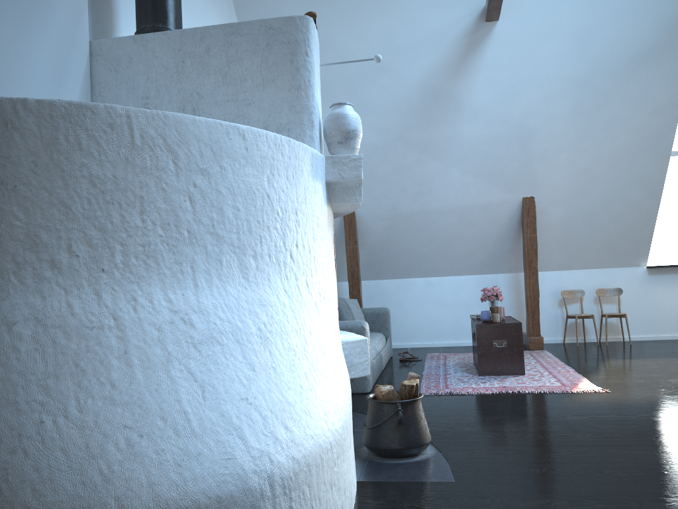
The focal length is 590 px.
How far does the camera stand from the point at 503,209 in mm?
7277

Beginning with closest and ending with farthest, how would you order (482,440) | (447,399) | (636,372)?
(482,440) < (447,399) < (636,372)

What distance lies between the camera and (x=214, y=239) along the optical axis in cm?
214

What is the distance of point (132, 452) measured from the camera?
1.60 meters

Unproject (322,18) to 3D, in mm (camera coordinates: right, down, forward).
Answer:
(-174, -2426, 6052)

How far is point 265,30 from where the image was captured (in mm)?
2957

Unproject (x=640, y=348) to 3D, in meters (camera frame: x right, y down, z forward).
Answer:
(3.51, 1.10, 6.82)

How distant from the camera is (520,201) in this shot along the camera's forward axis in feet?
23.6

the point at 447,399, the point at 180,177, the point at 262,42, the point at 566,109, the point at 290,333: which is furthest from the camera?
the point at 566,109

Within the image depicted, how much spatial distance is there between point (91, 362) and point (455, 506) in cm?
160

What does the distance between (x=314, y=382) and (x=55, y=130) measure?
4.09 feet

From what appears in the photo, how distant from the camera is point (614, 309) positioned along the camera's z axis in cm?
766

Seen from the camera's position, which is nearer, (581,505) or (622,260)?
(581,505)

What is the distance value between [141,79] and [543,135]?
4.90 m

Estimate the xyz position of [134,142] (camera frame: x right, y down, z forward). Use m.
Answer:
(-0.69, -0.38, 1.97)

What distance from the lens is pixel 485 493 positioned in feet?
8.51

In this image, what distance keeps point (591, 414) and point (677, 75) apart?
4.06m

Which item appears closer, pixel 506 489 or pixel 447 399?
pixel 506 489

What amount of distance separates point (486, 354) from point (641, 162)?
10.1 feet

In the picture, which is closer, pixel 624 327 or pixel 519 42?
pixel 519 42

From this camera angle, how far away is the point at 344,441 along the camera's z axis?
2.34m

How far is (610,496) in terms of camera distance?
8.17ft

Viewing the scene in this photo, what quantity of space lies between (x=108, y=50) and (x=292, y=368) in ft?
6.71
